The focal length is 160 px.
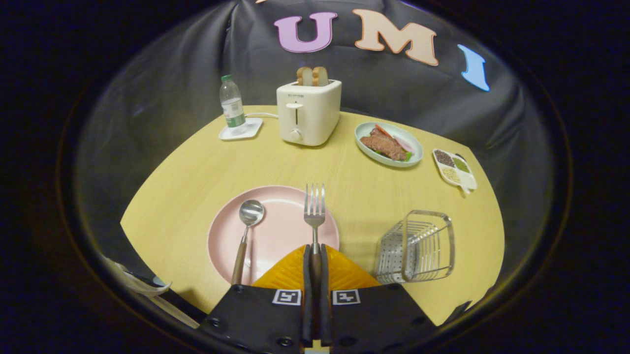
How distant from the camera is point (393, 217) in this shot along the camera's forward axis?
0.277 m

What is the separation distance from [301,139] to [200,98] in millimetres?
748

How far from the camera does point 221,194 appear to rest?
30.3cm

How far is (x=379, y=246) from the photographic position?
226 millimetres

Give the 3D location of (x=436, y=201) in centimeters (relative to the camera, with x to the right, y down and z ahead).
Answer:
(27.3, 4.8, 29.9)

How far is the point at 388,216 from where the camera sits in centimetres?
28.0

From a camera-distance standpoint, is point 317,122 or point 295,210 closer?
point 295,210

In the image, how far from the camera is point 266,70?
556 mm

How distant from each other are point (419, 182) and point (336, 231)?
25.9 cm

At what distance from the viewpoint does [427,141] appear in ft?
1.543

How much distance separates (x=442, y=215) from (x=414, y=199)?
0.146 meters

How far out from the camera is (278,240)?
0.241 meters

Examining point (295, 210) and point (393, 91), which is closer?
point (295, 210)

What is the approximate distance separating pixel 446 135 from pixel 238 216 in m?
0.862

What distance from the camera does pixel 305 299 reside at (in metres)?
0.062

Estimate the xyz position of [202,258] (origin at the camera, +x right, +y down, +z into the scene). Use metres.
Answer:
(-0.218, 0.162, 0.208)

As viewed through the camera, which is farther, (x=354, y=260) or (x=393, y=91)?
(x=393, y=91)

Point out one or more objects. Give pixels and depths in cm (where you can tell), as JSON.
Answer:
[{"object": "wire cutlery holder", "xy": [418, 246]}, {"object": "cream toaster", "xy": [307, 113], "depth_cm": 32.5}, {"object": "pale pink plate", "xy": [275, 231], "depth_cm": 25.1}, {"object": "light yellow wood-grain table", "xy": [197, 172], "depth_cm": 34.8}, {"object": "silver spoon", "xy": [247, 231], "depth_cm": 23.0}]
